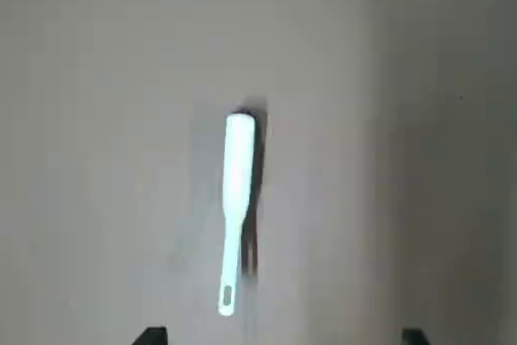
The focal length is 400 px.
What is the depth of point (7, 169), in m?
0.596
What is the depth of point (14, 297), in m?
0.633
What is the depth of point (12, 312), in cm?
63.8
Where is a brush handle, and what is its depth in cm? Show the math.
Position in the image: (232, 230)
Edges: (225, 316), (233, 225)
Apparent size = √((233 - 225)² + (316 - 225)²) = 91 px
Physical size ≈ 14.1 cm
Distance from the camera = focal length × physical size / apparent size = 400 × 14.1 / 91 = 62.0 cm
